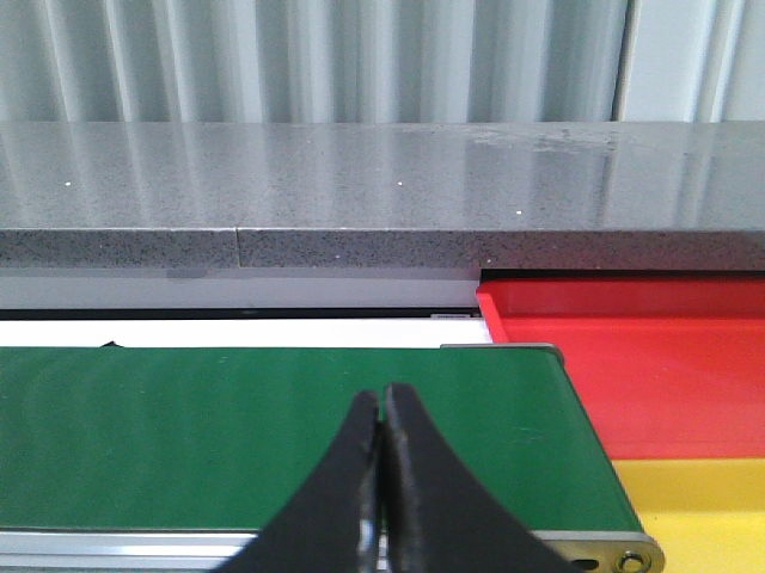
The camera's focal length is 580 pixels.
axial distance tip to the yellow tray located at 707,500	165 millimetres
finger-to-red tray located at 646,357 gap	428 millimetres
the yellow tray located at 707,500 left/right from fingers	182 millimetres right
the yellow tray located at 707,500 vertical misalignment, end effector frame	165 millimetres down
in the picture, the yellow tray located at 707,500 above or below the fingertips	below
